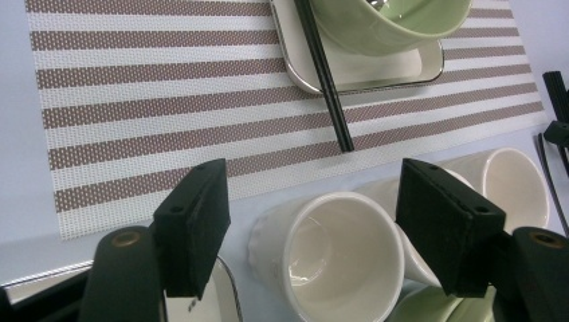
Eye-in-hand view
Q1. Are the camera and point (50, 85) separated by more than 10 inches? (Y/N)
A1. N.

Q2. Point (231, 51) — depth? [inches] Leave out the unit.
A2. 8

Q3. distance point (464, 62) and point (212, 149)
[inches] Leave out the unit.
A3. 11

Q4. Which of point (295, 164) and point (452, 67) is the camera farther from?
A4. point (452, 67)

Q5. distance from camera to point (464, 62)? [inches] Leave out the unit.
A5. 11

Q6. Which is at a greater distance from the camera, point (212, 149) or point (192, 236)?
A6. point (212, 149)

